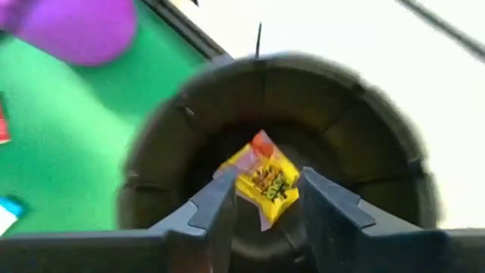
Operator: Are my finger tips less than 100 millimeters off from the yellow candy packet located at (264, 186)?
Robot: no
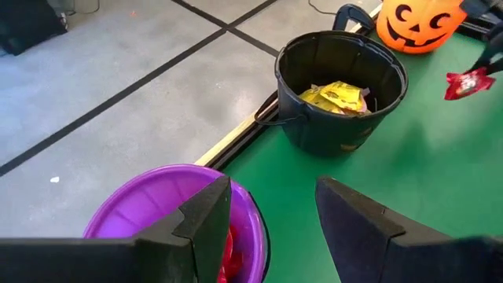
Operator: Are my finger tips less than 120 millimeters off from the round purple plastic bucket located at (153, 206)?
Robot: no
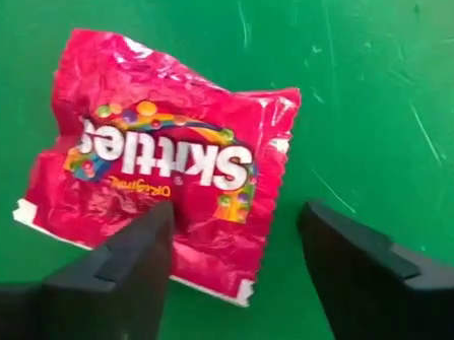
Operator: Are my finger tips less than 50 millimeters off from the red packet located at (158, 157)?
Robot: yes
